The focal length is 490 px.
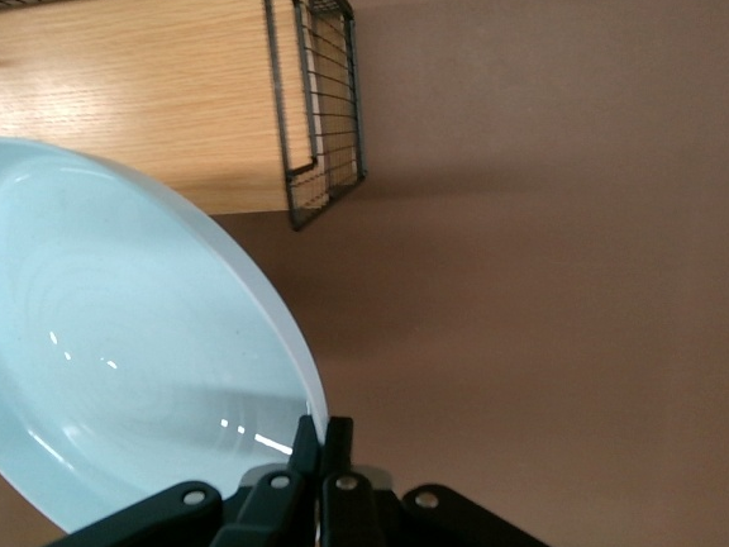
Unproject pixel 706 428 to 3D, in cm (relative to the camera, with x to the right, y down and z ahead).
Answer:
(36.1, 16.3, 51.5)

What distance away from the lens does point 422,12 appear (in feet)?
1.43

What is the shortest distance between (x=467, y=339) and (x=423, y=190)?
0.546 feet

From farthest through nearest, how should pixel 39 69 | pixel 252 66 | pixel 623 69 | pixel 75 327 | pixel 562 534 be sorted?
pixel 562 534 → pixel 623 69 → pixel 39 69 → pixel 252 66 → pixel 75 327

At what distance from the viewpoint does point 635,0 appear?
0.41m

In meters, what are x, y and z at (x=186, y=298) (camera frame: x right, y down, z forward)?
(-0.061, 0.008, 0.167)

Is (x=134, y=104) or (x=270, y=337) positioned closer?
(x=270, y=337)

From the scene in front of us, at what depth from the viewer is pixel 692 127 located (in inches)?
17.01

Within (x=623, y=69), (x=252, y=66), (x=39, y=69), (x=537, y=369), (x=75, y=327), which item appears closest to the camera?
(x=75, y=327)

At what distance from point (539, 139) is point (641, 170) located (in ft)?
0.32

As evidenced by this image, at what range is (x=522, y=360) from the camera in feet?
1.72

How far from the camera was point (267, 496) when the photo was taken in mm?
113

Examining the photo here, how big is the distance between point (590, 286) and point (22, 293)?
0.47m

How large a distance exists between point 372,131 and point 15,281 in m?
0.35

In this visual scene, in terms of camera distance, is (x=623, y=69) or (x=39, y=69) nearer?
(x=39, y=69)

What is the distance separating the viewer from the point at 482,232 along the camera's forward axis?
19.24 inches

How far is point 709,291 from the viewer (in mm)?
473

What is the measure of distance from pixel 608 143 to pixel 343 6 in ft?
0.87

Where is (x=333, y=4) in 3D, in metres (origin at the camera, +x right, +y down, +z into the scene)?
(-0.026, -0.225, 0.404)

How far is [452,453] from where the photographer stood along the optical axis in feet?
1.87

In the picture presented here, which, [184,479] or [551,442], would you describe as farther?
[551,442]

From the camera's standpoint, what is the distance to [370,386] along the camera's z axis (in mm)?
560

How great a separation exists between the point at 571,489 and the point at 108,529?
57.8cm
